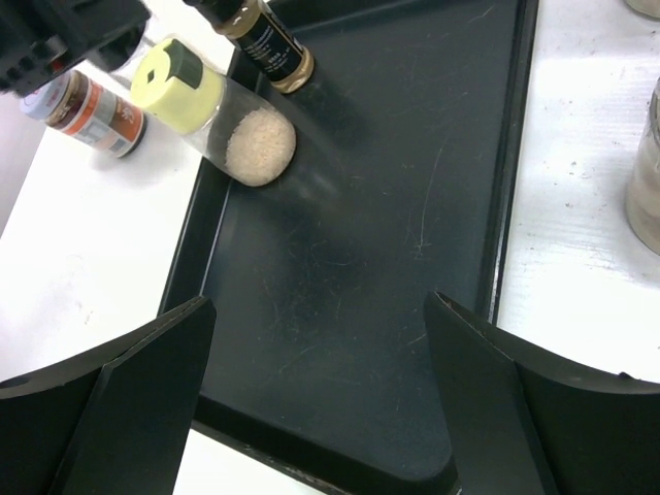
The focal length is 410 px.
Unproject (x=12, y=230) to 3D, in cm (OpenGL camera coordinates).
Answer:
(-43.4, 2.8, -54.5)

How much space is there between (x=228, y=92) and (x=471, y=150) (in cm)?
15.7

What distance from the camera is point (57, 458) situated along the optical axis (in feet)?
0.212

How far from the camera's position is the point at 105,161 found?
0.462 m

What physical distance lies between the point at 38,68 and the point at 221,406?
0.813ft

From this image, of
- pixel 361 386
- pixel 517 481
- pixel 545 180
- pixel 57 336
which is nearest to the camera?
pixel 517 481

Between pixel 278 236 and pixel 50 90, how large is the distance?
0.852 ft

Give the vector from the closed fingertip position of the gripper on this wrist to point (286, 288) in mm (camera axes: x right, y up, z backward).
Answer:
(-27, -7, -134)

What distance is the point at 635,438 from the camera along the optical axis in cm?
5.0

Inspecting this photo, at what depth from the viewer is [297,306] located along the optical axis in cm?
27.4

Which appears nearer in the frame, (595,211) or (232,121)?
(595,211)

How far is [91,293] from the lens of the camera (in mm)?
406

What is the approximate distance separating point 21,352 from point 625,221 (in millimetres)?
564

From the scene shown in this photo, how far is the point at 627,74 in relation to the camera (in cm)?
21.0

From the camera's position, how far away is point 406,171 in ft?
0.851

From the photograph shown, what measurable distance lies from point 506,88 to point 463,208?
7.8 cm

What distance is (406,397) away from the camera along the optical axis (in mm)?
222

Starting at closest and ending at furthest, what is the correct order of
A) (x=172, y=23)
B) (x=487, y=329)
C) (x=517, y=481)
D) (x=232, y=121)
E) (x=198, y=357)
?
1. (x=517, y=481)
2. (x=487, y=329)
3. (x=198, y=357)
4. (x=232, y=121)
5. (x=172, y=23)

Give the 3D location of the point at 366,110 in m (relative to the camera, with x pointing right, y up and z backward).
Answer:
(0.025, 0.100, -0.289)

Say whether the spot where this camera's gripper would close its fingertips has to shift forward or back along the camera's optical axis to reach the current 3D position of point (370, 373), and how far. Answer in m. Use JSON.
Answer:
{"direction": "forward", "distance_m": 0.086}

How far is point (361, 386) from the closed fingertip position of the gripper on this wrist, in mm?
108

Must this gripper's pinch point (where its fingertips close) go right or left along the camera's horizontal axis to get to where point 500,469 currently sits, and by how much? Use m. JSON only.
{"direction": "right", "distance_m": 0.040}

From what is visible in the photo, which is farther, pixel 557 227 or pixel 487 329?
pixel 557 227

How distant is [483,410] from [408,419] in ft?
0.451

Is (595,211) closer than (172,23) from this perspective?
Yes

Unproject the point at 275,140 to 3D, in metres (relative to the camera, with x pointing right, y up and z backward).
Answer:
(-0.041, 0.081, -0.297)

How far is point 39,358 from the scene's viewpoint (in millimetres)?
423
